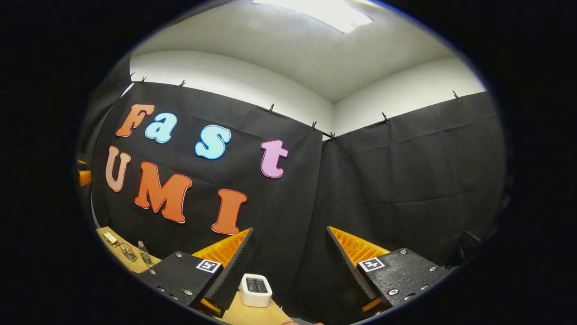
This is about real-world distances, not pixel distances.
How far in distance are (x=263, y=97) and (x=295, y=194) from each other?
5.207ft

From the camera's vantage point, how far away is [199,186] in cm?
58.8

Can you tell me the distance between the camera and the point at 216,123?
0.700 meters

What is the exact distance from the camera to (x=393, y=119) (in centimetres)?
69.3

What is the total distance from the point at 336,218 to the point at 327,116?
2.026 metres

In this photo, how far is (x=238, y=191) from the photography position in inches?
26.97

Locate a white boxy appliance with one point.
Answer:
(255, 290)

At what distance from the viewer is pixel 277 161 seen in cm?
81.5

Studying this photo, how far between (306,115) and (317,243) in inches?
75.22

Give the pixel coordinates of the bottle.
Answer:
(144,253)

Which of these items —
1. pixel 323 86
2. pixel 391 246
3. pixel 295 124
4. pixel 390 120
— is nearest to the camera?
pixel 391 246

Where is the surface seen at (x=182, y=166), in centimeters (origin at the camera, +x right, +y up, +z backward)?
(-52.0, -0.2, -55.4)

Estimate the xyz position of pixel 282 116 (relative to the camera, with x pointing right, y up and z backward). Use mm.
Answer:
(-48, 400, -966)

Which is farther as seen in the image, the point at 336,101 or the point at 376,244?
the point at 336,101

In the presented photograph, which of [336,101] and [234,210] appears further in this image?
[336,101]

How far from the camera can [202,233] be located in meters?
0.561

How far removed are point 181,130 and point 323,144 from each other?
96.9 centimetres

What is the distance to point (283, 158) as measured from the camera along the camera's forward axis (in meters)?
0.840

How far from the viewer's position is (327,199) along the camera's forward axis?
2.787 feet
